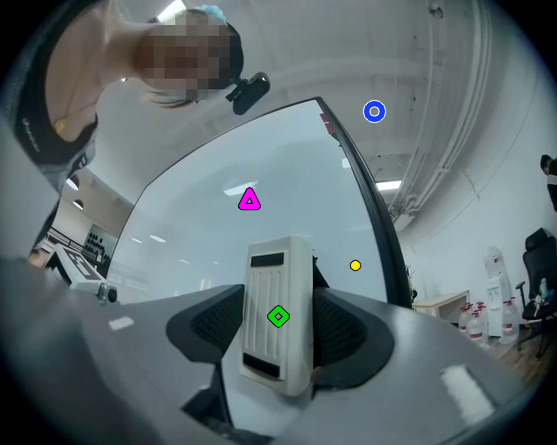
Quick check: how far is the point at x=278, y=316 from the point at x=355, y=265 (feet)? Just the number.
0.3
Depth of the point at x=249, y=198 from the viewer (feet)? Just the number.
0.8
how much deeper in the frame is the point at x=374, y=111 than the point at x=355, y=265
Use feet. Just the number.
4.0
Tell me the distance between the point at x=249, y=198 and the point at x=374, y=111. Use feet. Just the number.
7.9
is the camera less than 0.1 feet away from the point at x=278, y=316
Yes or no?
no
